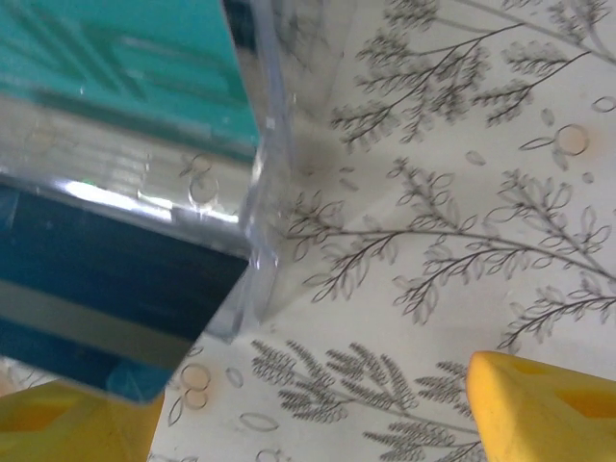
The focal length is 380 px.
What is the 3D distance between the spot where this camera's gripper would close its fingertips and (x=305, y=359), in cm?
1.8

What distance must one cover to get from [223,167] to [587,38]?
11.3 cm

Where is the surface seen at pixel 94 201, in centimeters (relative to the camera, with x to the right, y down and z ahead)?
(-6.6, -0.9, 11.4)

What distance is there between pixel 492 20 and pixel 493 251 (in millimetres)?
68

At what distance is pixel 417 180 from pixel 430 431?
0.073m

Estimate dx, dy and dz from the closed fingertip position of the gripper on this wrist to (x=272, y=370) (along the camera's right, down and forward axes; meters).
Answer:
(-0.012, 0.006, 0.018)

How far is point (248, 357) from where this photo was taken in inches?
4.40

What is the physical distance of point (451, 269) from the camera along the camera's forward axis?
10.9 cm

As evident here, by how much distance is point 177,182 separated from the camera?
11.4 cm

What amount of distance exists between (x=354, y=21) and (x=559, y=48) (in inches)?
2.38

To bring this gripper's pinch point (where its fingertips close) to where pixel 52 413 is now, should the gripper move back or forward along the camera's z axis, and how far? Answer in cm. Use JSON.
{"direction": "back", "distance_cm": 2.2}

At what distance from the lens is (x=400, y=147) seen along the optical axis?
111mm

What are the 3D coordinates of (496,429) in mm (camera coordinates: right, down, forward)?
(41, 44, 82)

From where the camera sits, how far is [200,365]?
0.370ft

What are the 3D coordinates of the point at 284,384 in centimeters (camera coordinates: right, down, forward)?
(-0.8, 4.6, 11.1)

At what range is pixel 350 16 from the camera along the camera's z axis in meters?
0.112

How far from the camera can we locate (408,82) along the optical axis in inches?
4.37

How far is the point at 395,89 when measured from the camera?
0.365 ft

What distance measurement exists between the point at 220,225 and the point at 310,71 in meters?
0.053

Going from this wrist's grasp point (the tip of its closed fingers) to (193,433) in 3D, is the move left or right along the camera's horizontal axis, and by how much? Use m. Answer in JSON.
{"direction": "left", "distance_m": 0.036}

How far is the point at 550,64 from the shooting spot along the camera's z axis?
0.109m

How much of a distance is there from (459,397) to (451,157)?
70 mm
